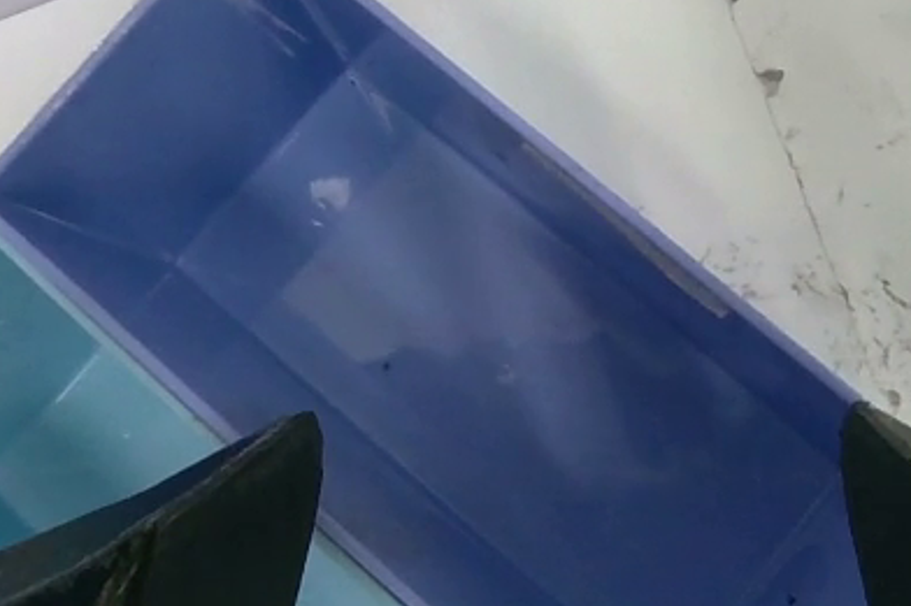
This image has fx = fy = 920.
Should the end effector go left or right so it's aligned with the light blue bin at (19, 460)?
left

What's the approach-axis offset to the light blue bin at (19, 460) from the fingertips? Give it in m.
0.036 m

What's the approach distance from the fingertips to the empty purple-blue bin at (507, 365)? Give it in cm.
5.3 cm

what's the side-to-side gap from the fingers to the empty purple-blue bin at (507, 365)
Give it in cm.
left by 1.8 cm

